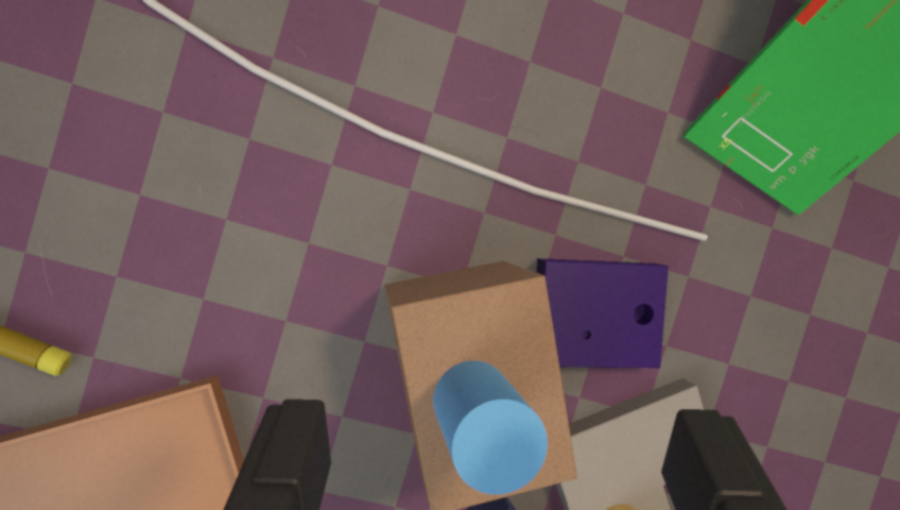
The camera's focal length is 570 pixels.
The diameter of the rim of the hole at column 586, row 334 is 0.4cm.
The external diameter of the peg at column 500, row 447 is 2.9cm.
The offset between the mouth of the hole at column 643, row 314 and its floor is 0.9cm.
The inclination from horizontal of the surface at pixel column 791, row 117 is 35 deg.
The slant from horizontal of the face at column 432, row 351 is 0 deg.
